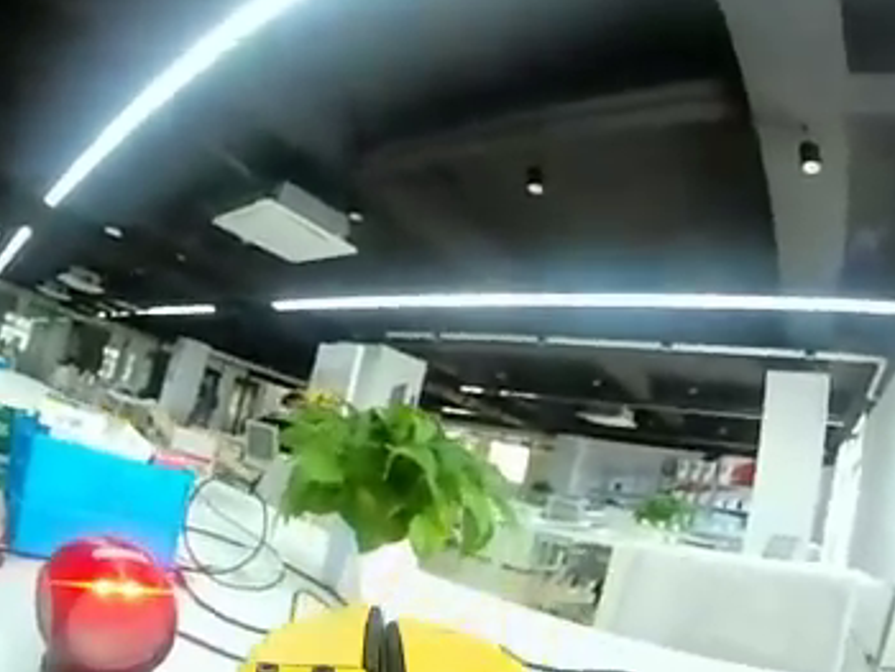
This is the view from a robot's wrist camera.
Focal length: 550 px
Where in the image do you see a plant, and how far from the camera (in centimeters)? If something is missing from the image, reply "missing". 392,473, 71.9 cm
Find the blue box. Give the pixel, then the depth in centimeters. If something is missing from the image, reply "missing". 93,494, 53.0 cm
